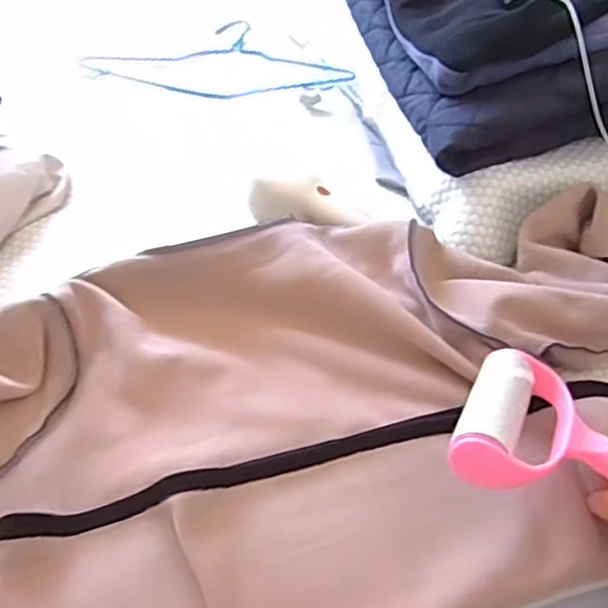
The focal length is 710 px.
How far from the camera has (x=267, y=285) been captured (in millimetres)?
629

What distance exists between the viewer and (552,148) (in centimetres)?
69.0

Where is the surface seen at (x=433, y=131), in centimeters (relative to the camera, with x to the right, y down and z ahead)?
(13.2, -17.1, 69.9)

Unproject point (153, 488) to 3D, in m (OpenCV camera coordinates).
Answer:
(-0.100, 0.127, 0.497)

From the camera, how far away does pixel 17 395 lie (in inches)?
22.57

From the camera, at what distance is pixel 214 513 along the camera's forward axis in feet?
1.629

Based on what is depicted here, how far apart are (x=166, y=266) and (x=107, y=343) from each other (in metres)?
0.085

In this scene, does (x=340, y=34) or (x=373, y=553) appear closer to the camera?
(x=373, y=553)

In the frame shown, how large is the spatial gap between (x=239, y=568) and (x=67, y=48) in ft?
2.717

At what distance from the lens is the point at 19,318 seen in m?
0.590

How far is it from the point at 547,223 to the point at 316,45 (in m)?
0.545

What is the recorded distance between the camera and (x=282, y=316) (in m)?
0.620

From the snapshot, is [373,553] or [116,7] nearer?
[373,553]

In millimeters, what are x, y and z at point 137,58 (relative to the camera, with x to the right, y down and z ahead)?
(-231, -348, 1039)

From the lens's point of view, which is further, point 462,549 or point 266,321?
point 266,321

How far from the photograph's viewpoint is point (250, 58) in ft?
3.463

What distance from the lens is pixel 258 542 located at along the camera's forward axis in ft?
1.601

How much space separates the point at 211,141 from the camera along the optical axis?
3.001 ft

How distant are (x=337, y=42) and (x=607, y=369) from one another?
0.681 m

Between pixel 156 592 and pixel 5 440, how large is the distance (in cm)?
17.6

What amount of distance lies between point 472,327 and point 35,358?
0.355 m

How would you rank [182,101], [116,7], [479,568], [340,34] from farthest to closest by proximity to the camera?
[116,7] → [340,34] → [182,101] → [479,568]

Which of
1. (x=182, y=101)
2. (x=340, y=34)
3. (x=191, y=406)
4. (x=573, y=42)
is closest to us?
(x=191, y=406)
